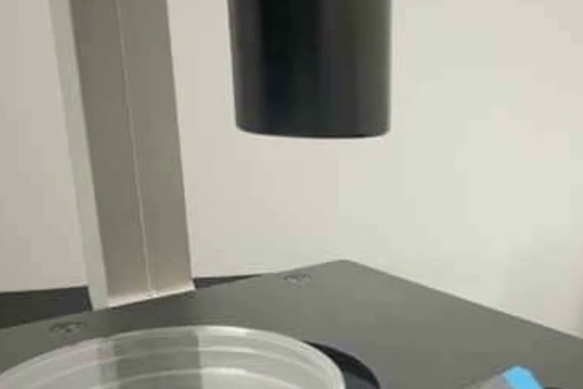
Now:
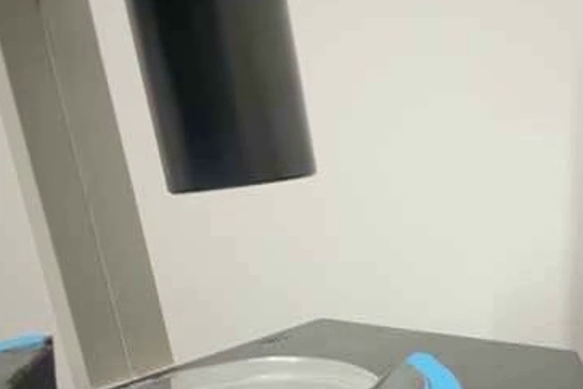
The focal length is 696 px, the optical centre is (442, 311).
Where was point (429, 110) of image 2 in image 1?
[465, 150]
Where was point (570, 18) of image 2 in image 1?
out of view
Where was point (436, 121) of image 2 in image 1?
[469, 162]
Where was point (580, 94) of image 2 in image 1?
out of view
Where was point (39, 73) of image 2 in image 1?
[108, 64]
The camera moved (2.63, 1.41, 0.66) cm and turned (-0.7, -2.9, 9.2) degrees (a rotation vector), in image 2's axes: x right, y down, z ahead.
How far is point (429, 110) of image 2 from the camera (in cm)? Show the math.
In image 1: (465, 150)
Lens distortion: small
With the camera's turn undone = (465, 150) rotated by (0.7, 2.9, -9.2) degrees = (473, 136)
Disparity in x = 473 - 429 = 44 px
Pixels from centre = 473 - 442 = 31 px
Depth = (focal length * move right - pixels from centre * move ahead) / disparity = (696 * 2.63 - 31 * 0.66) / 44 = (1830.48 - 20.46) / 44 = 1810.02 / 44 = 41.1 cm
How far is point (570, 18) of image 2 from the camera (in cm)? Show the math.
In image 1: out of view, so can't triangulate
Depth by eye ≈ 34.9 cm
